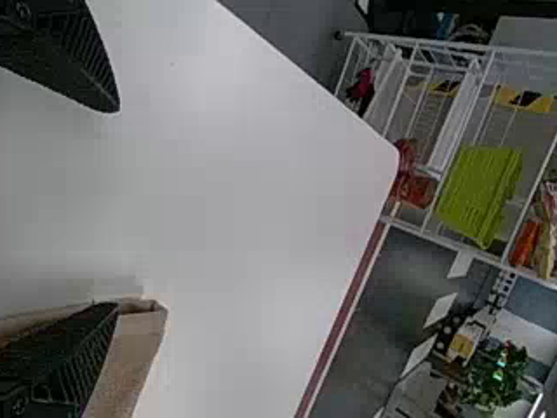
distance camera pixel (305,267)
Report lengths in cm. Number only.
46.3

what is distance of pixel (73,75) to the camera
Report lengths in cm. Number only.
14.9

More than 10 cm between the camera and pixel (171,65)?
yes

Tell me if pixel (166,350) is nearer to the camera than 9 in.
no

